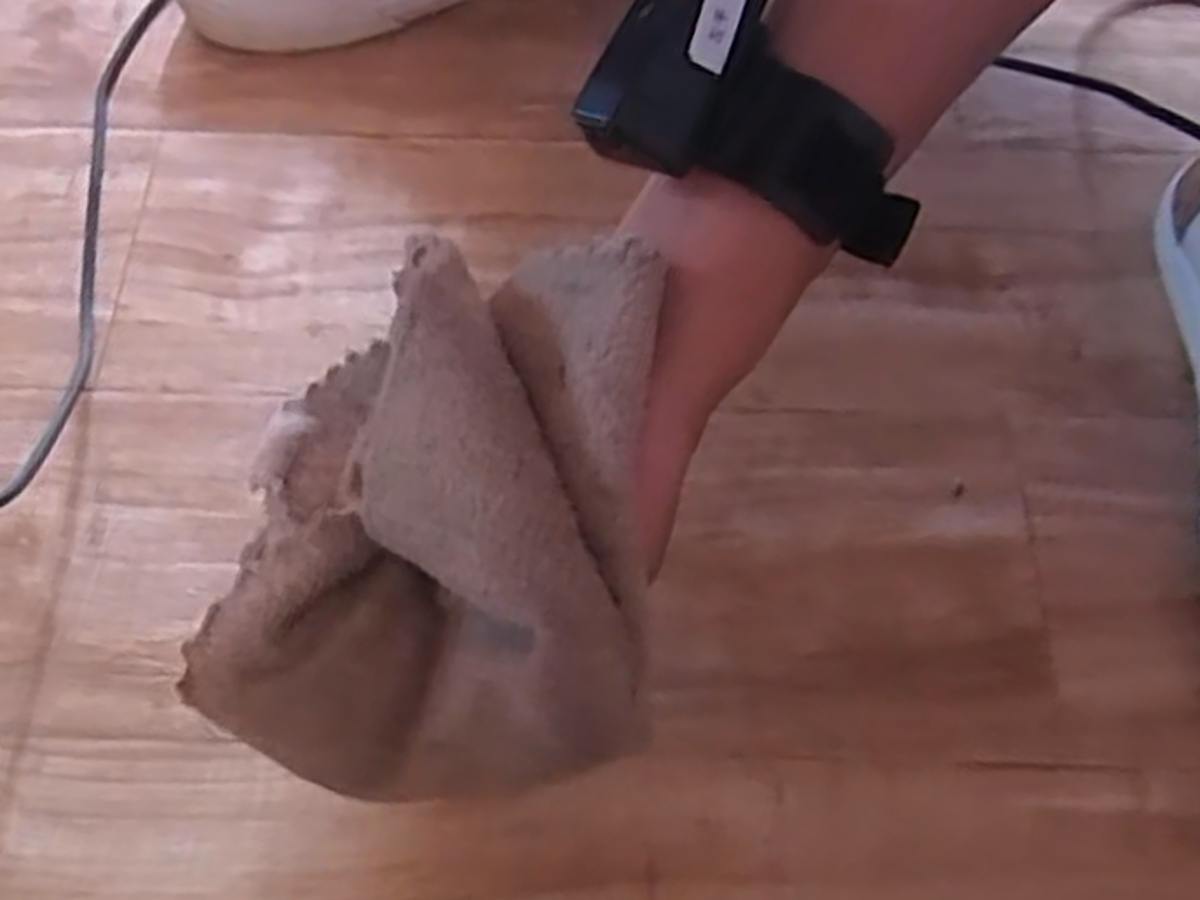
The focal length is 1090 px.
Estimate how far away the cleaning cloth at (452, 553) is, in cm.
31.7
